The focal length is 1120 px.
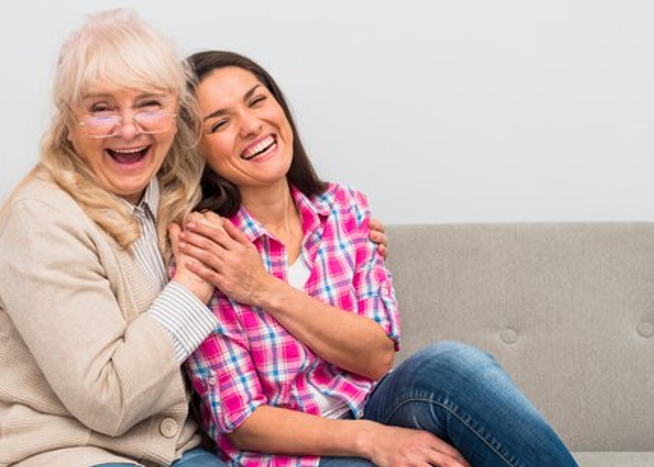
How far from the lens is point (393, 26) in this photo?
253 cm

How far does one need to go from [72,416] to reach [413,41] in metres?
1.24

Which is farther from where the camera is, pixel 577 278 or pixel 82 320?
pixel 577 278

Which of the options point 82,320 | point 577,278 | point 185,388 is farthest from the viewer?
point 577,278

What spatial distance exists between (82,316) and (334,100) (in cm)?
107

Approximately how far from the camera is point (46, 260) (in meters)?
1.64

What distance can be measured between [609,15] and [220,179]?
1106 mm

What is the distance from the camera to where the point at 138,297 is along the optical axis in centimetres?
177

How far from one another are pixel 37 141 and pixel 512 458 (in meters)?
1.32

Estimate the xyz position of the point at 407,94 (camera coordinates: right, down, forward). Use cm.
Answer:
(18, -32, 256)

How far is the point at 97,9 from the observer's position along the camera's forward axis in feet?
7.99

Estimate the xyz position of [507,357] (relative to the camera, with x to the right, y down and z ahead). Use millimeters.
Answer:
(368, 252, 2301)

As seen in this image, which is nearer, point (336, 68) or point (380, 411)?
point (380, 411)

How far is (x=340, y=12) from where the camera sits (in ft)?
8.24

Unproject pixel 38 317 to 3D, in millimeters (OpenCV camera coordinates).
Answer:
(-415, 121, 1616)

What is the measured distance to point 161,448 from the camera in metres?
1.76

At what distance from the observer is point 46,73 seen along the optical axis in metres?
2.45

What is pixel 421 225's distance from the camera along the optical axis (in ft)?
7.75

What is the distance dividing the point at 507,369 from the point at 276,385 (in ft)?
1.96

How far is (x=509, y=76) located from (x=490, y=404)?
105 cm

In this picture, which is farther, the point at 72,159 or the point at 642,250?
the point at 642,250

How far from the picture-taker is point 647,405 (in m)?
2.27

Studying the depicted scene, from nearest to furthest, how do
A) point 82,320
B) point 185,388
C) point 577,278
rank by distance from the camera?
point 82,320 → point 185,388 → point 577,278
